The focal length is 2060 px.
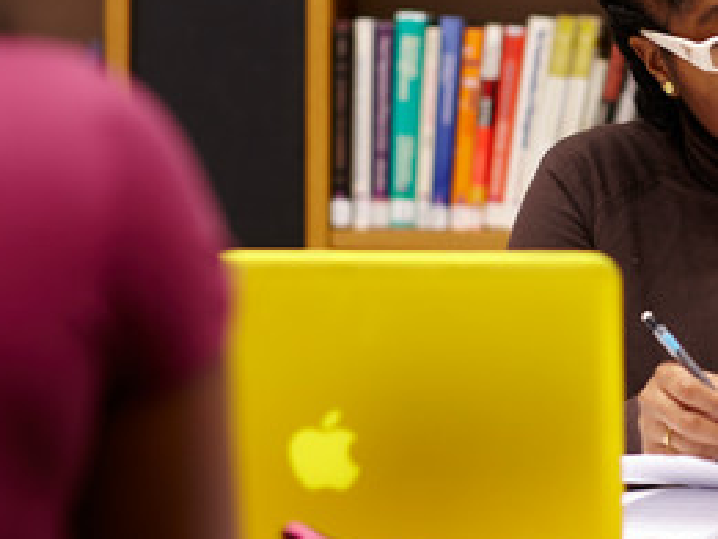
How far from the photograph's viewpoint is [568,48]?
10.1 feet

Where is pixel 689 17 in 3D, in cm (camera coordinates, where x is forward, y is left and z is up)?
(217, -35, 27)

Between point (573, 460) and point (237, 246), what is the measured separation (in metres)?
1.97

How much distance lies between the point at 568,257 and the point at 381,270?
114 mm

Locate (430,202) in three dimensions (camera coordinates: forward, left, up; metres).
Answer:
(3.13, -0.11, 0.10)

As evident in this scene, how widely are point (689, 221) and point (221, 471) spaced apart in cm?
157

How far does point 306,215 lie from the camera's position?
3.14 m

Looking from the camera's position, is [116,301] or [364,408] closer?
[116,301]

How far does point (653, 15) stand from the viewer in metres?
2.25

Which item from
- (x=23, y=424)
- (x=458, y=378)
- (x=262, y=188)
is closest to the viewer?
(x=23, y=424)

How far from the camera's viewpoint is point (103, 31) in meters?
3.47

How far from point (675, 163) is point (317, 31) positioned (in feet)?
3.17

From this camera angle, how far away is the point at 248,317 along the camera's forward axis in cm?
127

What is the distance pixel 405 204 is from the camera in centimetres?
314

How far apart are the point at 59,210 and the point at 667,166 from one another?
1.71m

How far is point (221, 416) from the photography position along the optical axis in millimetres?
739

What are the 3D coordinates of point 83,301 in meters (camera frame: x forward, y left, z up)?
(0.66, 0.08, -0.01)

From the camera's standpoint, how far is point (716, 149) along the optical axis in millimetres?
2246

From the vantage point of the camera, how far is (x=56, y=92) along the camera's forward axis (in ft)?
2.17

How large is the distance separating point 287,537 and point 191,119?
2026mm

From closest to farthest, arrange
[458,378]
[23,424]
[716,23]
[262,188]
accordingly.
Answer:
[23,424], [458,378], [716,23], [262,188]

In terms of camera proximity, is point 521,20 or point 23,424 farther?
point 521,20
